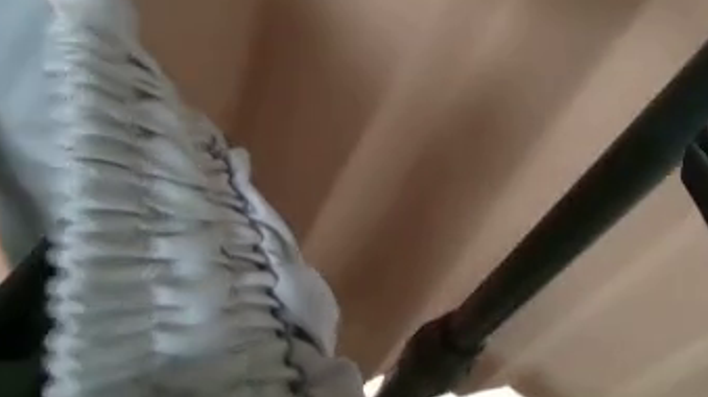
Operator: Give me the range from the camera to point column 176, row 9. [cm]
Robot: 51.5
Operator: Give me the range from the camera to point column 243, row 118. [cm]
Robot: 61.5
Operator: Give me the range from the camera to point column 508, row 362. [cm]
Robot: 104.2
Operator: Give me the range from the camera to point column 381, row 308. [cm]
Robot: 90.2
